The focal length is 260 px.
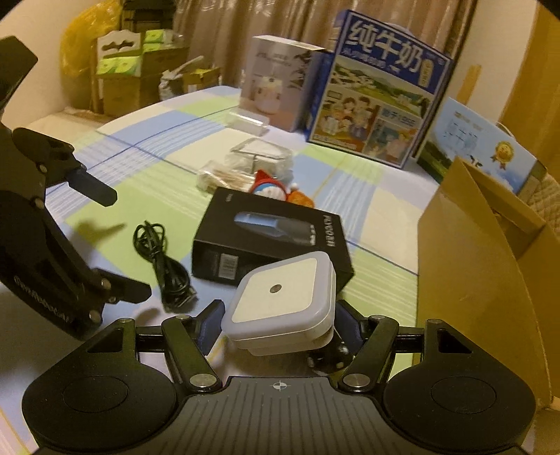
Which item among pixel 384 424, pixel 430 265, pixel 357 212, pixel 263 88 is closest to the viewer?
pixel 384 424

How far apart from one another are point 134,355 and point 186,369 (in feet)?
0.057

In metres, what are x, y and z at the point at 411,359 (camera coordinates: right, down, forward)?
(0.113, 0.101, 0.188)

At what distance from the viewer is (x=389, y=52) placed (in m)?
0.337

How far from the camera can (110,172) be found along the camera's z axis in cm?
28.5

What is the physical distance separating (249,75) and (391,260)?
1.415ft

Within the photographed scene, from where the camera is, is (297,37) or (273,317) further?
(297,37)

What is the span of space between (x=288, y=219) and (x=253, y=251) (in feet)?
0.167

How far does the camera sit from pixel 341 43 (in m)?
0.337

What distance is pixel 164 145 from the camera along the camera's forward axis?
359 millimetres

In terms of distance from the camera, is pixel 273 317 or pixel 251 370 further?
pixel 251 370

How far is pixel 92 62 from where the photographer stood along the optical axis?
840mm

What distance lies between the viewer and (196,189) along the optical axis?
299 mm

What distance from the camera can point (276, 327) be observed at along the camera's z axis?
10.9cm

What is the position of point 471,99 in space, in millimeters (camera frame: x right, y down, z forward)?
(680, -501, 637)

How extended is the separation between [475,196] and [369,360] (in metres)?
0.215

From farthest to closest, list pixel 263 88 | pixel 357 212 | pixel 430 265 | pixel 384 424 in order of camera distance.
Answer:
pixel 263 88 → pixel 357 212 → pixel 430 265 → pixel 384 424

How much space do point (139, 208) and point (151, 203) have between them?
1.5cm

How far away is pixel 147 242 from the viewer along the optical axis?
21.6 cm

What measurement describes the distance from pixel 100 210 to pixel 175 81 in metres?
1.008

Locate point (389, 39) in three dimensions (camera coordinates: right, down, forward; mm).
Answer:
(187, -346, 319)

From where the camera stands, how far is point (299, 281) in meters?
0.128

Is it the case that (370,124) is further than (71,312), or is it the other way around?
(370,124)
